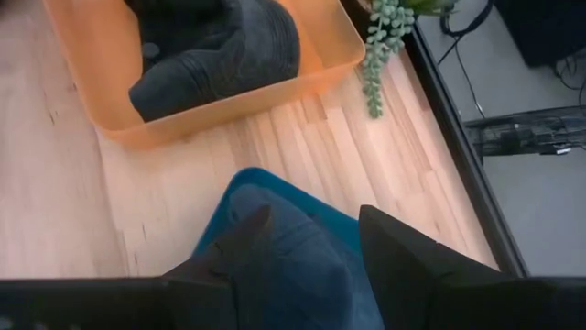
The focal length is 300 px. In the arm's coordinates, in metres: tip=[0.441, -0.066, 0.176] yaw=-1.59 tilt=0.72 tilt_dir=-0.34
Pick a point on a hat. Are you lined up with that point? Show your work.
Hat: at (221, 44)
Spot straight below the gripper: (249, 244)
Offset right in the picture ≈ -0.042 m
Offset up in the picture ≈ 0.162 m
Picture right, in the arm's axes = (cos(yaw), sin(yaw)) = (cos(-1.59), sin(-1.59)) = (-0.019, -1.000)
Picture up, in the arm's axes = (-sin(yaw), cos(yaw)) = (1.000, -0.019)
Move = offset right * picture right + offset up * picture up = -0.042 * (-0.019, -1.000) + 0.162 * (1.000, -0.019) = (0.163, 0.039) m
Target = tip + move = (0.441, -0.066) + (0.163, 0.039) = (0.604, -0.027) m
Distance to move = sqrt(0.163^2 + 0.039^2) = 0.168 m
Lined up (within 0.02 m)? 0.168 >= 0.02, so no
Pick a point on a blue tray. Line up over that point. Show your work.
Blue tray: at (339, 223)
Spot straight below the gripper: (249, 244)
Offset right in the picture ≈ 0.067 m
Offset up in the picture ≈ 0.016 m
Picture right, in the arm's axes = (cos(yaw), sin(yaw)) = (cos(-1.59), sin(-1.59)) = (-0.019, -1.000)
Picture up, in the arm's axes = (-sin(yaw), cos(yaw)) = (1.000, -0.019)
Move = offset right * picture right + offset up * picture up = 0.067 * (-0.019, -1.000) + 0.016 * (1.000, -0.019) = (0.015, -0.067) m
Target = tip + move = (0.441, -0.066) + (0.015, -0.067) = (0.456, -0.133) m
Distance to move = sqrt(0.015^2 + (-0.067)^2) = 0.069 m
Already lined up (within 0.02 m)? 0.069 >= 0.02, so no
